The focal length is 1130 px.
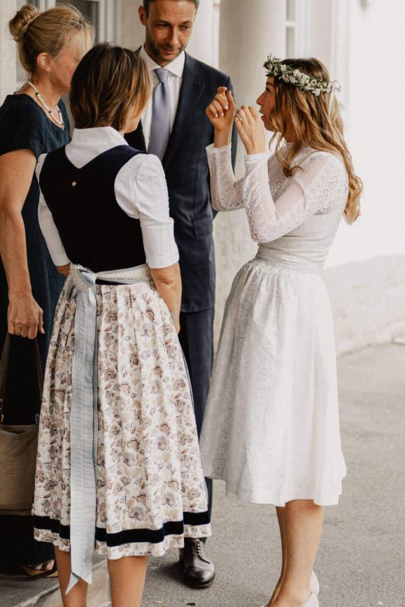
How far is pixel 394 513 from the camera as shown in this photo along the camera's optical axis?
5.13m

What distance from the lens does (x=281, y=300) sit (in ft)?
11.6

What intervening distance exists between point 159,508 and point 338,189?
1135mm

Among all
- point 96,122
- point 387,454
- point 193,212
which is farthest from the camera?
point 387,454

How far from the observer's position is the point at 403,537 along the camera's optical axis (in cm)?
480

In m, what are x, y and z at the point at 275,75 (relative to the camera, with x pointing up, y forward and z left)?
(0.72, 3.57, -0.23)

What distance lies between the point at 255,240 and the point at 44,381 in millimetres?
796

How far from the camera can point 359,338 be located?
28.9ft

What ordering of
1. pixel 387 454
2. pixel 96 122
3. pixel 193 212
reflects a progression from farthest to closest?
pixel 387 454 > pixel 193 212 > pixel 96 122

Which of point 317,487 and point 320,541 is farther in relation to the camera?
point 320,541

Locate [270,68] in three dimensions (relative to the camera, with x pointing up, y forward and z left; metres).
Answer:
(0.75, 3.61, -0.22)

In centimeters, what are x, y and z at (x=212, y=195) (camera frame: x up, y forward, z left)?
(36, 381, -3)

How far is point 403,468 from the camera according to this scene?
19.1 ft

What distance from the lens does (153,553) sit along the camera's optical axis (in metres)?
3.17

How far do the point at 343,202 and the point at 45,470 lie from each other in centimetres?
124

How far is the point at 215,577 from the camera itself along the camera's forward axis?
14.1 ft

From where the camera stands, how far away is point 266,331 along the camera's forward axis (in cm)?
354

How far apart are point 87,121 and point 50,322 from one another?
0.94 meters

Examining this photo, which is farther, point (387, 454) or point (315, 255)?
point (387, 454)

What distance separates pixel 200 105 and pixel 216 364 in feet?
3.34

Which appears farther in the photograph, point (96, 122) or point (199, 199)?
point (199, 199)

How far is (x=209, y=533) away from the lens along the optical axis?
3.29 m

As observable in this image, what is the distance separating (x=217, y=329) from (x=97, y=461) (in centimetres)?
326
